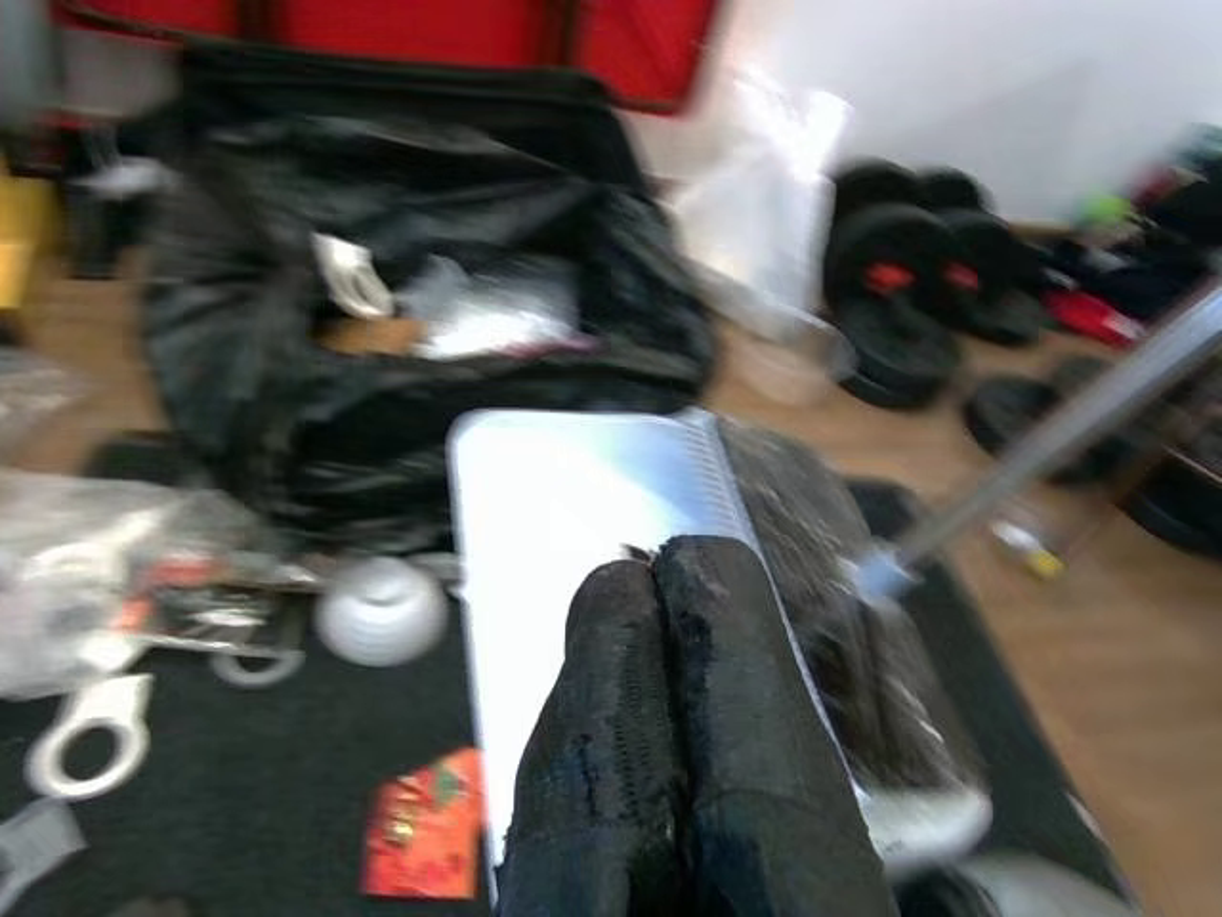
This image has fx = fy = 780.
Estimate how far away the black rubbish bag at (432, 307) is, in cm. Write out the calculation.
Actual span ≈ 48.0 cm
Opposite edges: (148, 286), (711, 328)
Apparent span = √((711 - 148)² + (328 - 286)²) = 565 px
Depth = focal length · actual span / apparent span = 780 · 48.0 / 565 = 66.3 cm
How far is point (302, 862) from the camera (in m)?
0.546
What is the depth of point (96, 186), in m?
0.955
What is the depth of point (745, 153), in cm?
112.0
